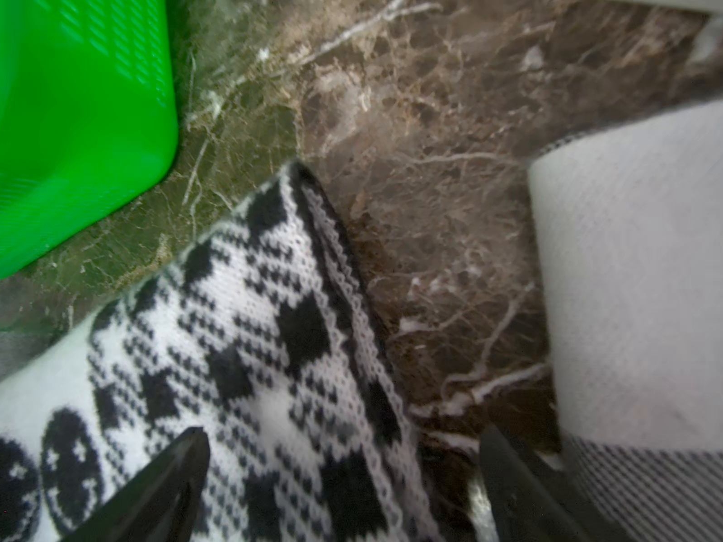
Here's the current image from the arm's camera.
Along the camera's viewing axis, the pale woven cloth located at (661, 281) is 3 in out.
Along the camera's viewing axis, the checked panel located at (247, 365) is 4 in out.
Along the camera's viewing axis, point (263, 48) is 7 in out.
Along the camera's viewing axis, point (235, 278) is 4 in out.
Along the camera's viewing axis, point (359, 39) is 6 in out.
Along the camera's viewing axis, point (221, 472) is 4 in out.
